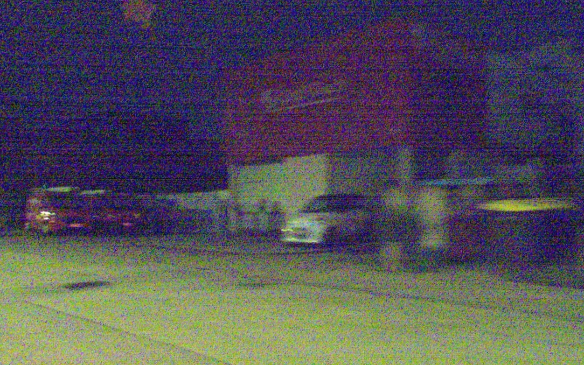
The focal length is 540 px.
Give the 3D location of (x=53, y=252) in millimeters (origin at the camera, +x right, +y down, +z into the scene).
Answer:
(-7253, 2103, 17679)

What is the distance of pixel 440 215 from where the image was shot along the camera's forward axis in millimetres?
10549

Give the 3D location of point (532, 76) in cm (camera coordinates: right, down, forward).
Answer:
(1124, -487, 2401)

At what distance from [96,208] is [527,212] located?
24.7m

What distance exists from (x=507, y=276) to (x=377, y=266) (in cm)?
278

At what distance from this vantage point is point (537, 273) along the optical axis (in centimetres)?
843

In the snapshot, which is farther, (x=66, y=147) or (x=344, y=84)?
(x=66, y=147)

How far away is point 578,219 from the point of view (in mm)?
9542

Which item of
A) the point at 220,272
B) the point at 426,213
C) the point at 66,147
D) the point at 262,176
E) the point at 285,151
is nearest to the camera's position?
the point at 426,213

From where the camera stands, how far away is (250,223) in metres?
23.9

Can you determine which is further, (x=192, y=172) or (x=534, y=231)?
(x=192, y=172)

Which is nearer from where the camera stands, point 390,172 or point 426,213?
point 426,213

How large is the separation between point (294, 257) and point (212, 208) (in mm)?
12980

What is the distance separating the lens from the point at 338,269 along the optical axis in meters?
10.7

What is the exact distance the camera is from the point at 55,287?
32.8 feet

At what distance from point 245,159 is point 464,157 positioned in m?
9.27

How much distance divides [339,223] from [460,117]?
287 inches

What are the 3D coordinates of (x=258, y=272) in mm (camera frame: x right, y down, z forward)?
(-656, 1798, 11275)

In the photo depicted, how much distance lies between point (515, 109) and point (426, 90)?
7115 millimetres

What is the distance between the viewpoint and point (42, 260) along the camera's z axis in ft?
49.0

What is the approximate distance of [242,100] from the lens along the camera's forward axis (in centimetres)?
2381

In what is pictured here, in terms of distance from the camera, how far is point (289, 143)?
21481 mm

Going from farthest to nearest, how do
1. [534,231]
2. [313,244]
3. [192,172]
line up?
1. [192,172]
2. [313,244]
3. [534,231]
